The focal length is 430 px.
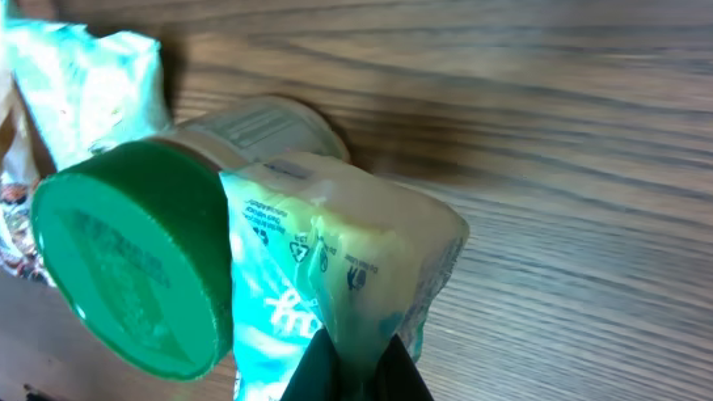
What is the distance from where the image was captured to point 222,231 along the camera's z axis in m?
0.105

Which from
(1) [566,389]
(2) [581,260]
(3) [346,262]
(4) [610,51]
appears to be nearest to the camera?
(3) [346,262]

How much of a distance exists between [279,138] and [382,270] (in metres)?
0.077

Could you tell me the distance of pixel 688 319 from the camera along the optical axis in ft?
0.452

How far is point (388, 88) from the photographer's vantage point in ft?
0.485

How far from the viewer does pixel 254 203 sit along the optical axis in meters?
0.091

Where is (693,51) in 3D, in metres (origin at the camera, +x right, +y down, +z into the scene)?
(0.089, -0.039, 0.108)

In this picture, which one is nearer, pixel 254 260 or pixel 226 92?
pixel 254 260

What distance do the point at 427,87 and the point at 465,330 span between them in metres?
0.103

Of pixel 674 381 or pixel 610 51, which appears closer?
pixel 610 51

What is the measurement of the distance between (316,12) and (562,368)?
0.166 meters

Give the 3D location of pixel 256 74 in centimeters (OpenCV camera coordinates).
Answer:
(-3.9, -5.0, 16.8)

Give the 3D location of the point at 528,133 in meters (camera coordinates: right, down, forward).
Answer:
(0.056, -0.022, 0.134)

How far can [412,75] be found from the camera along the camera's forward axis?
0.142m

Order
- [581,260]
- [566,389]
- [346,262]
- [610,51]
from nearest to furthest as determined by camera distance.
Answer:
1. [346,262]
2. [610,51]
3. [581,260]
4. [566,389]

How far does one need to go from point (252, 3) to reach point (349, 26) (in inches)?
1.57

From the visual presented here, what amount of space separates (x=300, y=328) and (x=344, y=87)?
0.093m

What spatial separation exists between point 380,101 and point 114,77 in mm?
101

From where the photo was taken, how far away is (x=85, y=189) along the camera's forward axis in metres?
0.107

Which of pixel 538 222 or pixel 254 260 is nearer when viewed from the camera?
pixel 254 260

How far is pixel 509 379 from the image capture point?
18.1cm

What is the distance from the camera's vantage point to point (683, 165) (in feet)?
0.393

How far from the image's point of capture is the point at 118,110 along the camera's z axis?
6.62 inches
